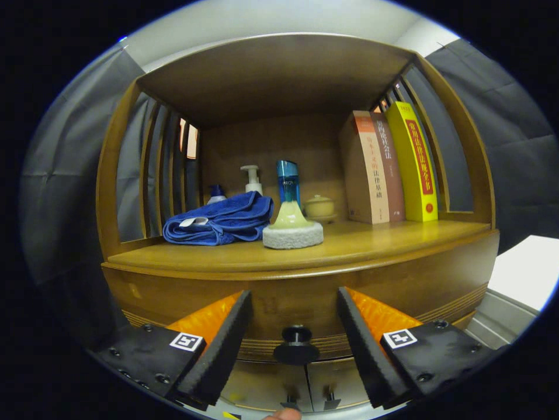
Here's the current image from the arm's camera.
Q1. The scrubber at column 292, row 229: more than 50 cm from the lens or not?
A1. No.

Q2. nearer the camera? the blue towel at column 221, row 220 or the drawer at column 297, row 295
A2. drawer

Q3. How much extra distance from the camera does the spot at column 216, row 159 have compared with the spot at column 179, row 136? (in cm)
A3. 11.2

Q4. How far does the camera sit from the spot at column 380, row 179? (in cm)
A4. 34.6

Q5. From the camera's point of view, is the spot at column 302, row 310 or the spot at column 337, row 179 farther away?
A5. spot at column 337, row 179

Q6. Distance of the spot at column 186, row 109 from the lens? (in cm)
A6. 42.0

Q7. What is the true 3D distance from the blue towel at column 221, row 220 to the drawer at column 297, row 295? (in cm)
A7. 19.8

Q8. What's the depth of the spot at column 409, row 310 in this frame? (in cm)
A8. 14.6

